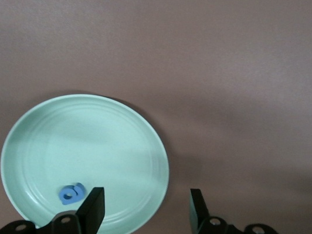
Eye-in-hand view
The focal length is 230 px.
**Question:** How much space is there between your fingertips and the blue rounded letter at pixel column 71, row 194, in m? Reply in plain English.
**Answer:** Straight-line range from the fingertips to the blue rounded letter at pixel column 71, row 194: 0.178m.

